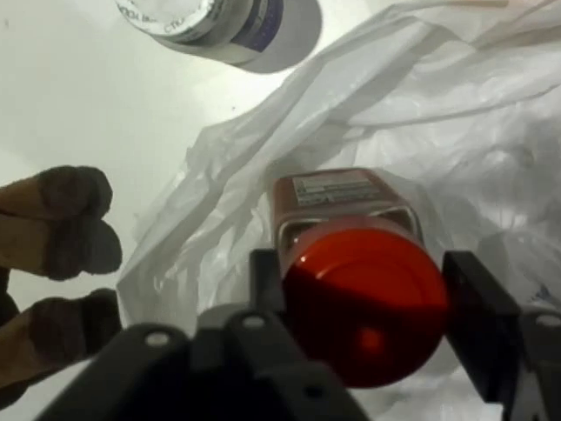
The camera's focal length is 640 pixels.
The 3D distance between the point at x=243, y=341 and the point at x=427, y=41 comes to 15.9cm.
Of the point at x=48, y=12 and the point at x=219, y=276, the shallower in depth is the point at x=219, y=276.
Comparing the point at x=427, y=41 and the point at x=6, y=69, the smaller distance from the camera belongs to the point at x=427, y=41.
Between the point at x=6, y=69 and the point at x=180, y=199, the distance is 13.9cm.
The point at x=536, y=130 has a depth from the camera of 26.4cm.
The point at x=180, y=199 is at a depth of 24.9cm.
